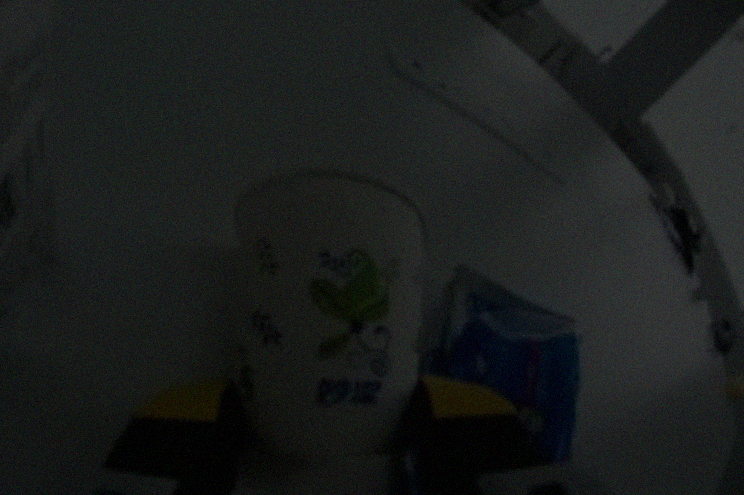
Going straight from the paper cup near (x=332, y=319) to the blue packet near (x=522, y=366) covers one hundred twenty-two millimetres.
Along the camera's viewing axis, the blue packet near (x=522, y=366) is one hundred sixty-one millimetres out.
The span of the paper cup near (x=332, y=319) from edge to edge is fifty-two millimetres.
